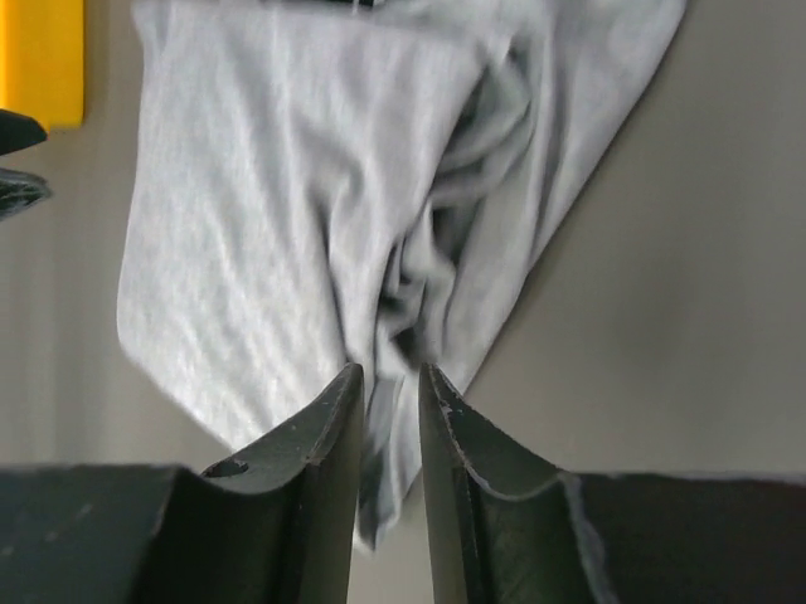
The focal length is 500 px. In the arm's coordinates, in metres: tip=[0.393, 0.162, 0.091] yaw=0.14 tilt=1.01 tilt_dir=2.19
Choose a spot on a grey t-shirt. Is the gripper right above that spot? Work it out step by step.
Grey t-shirt: pixel (251, 214)
Spot straight below the gripper: (497, 351)
Error right in the image ≈ -0.102 m
Error up in the image ≈ 0.061 m
Image right, in the arm's axes = (cos(yaw), sin(yaw)) = (cos(0.14), sin(0.14)) = (0.990, 0.140)
Image up, in the arm's axes = (-sin(yaw), cos(yaw)) = (-0.140, 0.990)
Move = error right × image right + error up × image up = -0.102 × (0.990, 0.140) + 0.061 × (-0.140, 0.990) = (-0.110, 0.046) m
New position = tip + move = (0.393, 0.162) + (-0.110, 0.046) = (0.283, 0.208) m
Distance to move = √((-0.110)² + 0.046²) = 0.119 m
Lined up (within 0.02 m)? 0.119 ≥ 0.02, so no
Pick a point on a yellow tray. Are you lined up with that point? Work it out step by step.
Yellow tray: pixel (40, 63)
Spot straight below the gripper: (497, 351)
Error right in the image ≈ -0.367 m
Error up in the image ≈ 0.204 m
Image right, in the arm's axes = (cos(yaw), sin(yaw)) = (cos(0.14), sin(0.14)) = (0.990, 0.140)
Image up, in the arm's axes = (-sin(yaw), cos(yaw)) = (-0.140, 0.990)
Move = error right × image right + error up × image up = -0.367 × (0.990, 0.140) + 0.204 × (-0.140, 0.990) = (-0.392, 0.151) m
New position = tip + move = (0.393, 0.162) + (-0.392, 0.151) = (0.001, 0.313) m
Distance to move = √((-0.392)² + 0.151²) = 0.420 m
Lined up (within 0.02 m)? 0.420 ≥ 0.02, so no
